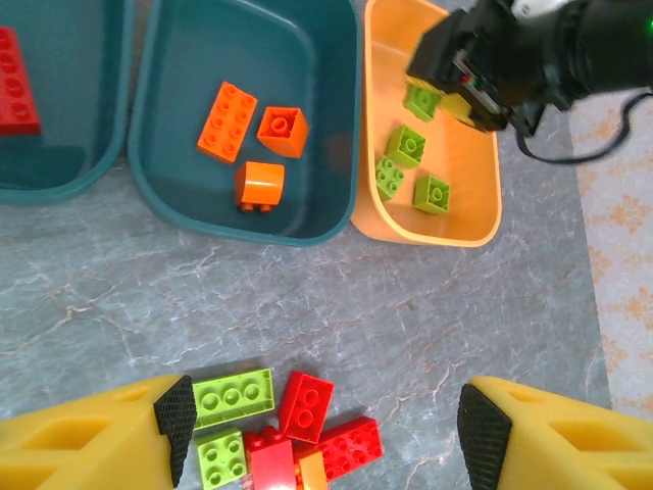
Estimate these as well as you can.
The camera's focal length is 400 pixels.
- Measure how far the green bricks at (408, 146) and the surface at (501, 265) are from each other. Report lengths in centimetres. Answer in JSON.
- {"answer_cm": 19.7}
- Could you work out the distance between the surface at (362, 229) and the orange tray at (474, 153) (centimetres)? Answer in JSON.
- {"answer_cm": 16.2}
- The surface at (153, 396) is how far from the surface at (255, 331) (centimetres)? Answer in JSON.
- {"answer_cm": 25.5}
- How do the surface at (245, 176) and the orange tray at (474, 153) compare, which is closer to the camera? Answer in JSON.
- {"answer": "surface at (245, 176)"}
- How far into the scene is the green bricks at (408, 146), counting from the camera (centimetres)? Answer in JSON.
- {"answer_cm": 42.0}
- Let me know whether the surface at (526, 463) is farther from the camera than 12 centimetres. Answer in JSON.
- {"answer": false}
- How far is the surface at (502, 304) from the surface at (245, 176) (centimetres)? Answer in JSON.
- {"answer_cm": 34.9}
